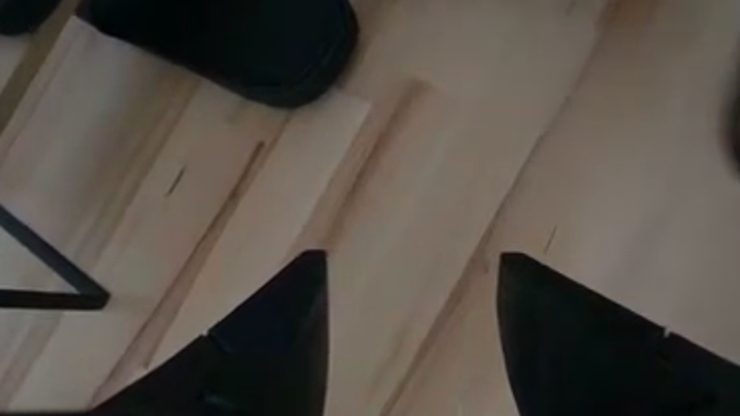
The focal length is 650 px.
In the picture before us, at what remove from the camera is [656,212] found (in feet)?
1.094

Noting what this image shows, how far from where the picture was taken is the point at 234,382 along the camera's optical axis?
0.211 ft

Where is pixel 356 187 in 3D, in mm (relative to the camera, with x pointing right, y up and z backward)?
(-8, 12, -377)

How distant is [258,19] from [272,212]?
0.114 metres

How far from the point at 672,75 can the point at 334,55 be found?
182mm

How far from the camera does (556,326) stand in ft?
0.267

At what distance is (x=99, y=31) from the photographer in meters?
0.408

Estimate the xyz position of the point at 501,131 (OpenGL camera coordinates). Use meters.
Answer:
(0.072, 0.043, -0.361)

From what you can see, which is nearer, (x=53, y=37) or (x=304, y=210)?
(x=53, y=37)

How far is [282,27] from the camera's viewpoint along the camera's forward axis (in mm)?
372

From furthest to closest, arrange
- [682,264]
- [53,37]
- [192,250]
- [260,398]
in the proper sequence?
1. [192,250]
2. [682,264]
3. [53,37]
4. [260,398]

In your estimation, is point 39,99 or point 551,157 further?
point 39,99

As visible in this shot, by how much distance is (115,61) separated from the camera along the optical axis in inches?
17.20

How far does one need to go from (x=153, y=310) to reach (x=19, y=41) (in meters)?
0.190

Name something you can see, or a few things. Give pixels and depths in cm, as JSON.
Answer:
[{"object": "board", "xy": [1, 59], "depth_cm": 25.9}]

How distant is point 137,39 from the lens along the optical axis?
39.7cm

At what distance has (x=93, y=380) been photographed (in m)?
0.400

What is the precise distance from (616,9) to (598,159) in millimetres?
86
